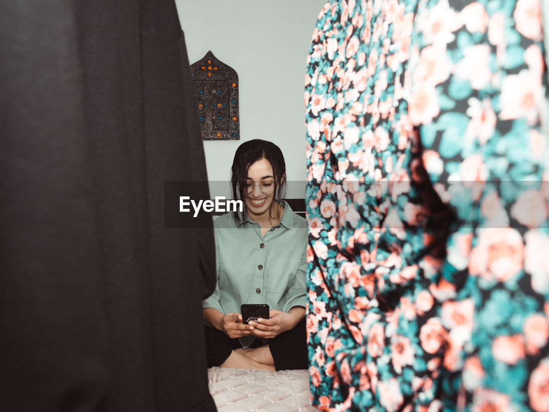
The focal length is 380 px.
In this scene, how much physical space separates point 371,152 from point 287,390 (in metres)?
0.64

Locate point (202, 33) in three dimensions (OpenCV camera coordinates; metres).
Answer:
(-0.40, -0.95, 2.10)

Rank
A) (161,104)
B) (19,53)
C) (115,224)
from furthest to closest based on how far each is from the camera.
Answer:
(161,104) → (115,224) → (19,53)

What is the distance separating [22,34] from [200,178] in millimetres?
292

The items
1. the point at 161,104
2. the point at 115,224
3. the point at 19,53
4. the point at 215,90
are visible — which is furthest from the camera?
the point at 215,90

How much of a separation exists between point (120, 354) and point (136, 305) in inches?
2.3

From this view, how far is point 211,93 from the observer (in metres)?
2.08

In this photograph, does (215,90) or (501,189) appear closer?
(501,189)

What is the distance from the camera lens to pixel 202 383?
0.57 metres

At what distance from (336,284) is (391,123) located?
0.31 meters

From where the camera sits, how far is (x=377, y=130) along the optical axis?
58 centimetres

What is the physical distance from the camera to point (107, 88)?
473 mm

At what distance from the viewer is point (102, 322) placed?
37 centimetres

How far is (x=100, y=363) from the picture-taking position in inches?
14.0

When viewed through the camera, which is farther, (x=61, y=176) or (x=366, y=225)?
(x=366, y=225)

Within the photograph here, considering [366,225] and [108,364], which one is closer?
[108,364]

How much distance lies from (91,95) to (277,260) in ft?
3.35

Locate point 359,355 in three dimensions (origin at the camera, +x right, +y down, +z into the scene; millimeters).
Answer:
(134, 237, 613)

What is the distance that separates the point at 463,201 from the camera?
407 mm

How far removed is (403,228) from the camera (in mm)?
528

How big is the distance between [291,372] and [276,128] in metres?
1.39

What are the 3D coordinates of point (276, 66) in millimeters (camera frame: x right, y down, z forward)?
(7, -781, 2133)

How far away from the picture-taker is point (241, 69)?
2120 mm
